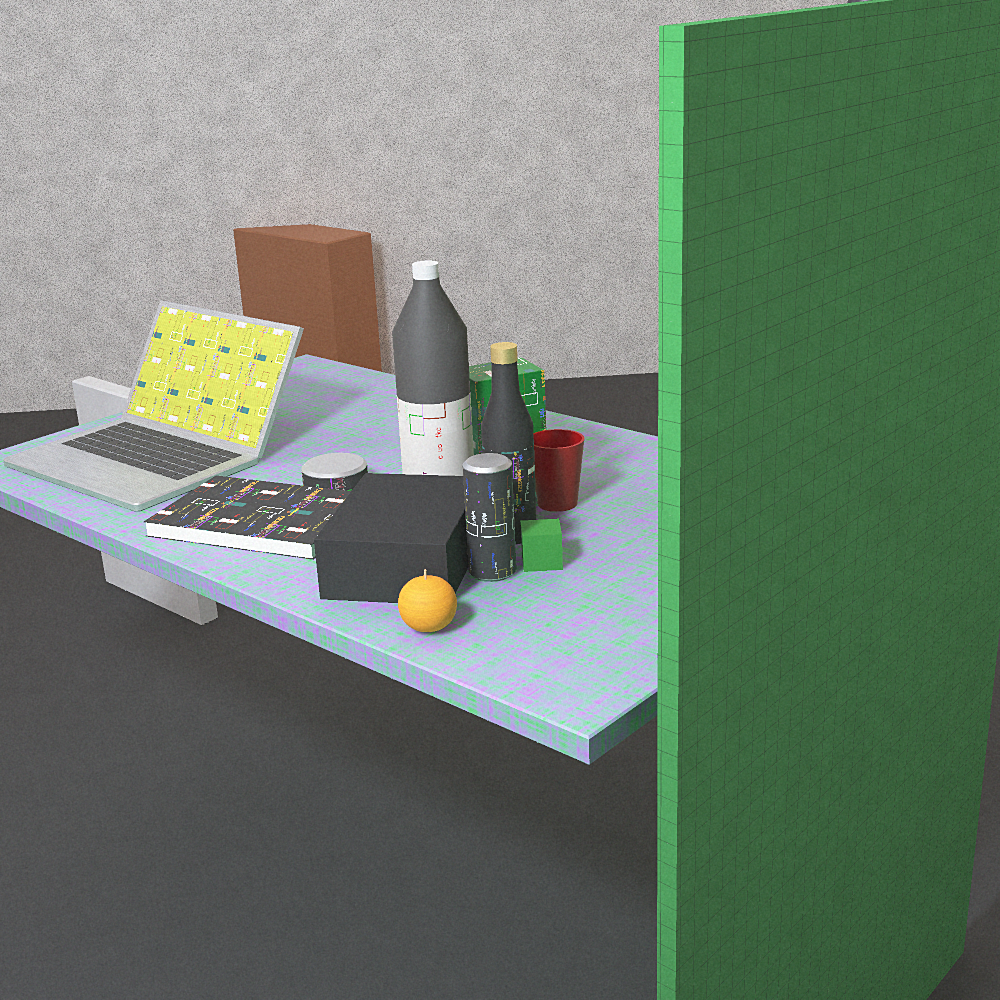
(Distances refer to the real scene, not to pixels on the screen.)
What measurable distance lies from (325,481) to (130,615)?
52.49 inches

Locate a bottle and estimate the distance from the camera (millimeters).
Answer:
[432, 379], 1545 millimeters

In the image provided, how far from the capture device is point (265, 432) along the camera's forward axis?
183.8 cm

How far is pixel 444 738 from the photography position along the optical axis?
7.770 ft

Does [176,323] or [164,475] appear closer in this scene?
[164,475]

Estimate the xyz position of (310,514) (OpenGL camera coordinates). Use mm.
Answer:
(-229, -18, -1616)

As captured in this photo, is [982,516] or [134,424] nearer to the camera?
[982,516]

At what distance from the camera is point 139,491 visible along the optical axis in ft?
5.68

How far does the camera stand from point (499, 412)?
1.50 metres

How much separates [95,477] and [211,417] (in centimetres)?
19.6

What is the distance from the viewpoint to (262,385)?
1.86 metres

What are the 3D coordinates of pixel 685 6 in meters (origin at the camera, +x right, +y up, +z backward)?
(0.543, 1.444, -3.910)

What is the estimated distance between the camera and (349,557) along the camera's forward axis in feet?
4.65

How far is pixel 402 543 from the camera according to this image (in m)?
1.40

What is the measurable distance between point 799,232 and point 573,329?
10.572 ft

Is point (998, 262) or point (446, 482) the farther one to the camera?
point (446, 482)

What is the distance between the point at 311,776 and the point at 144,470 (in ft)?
2.34

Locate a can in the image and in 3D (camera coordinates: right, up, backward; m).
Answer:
(334, 471), at (-0.211, 0.036, -1.705)

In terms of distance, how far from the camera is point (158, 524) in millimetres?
1613
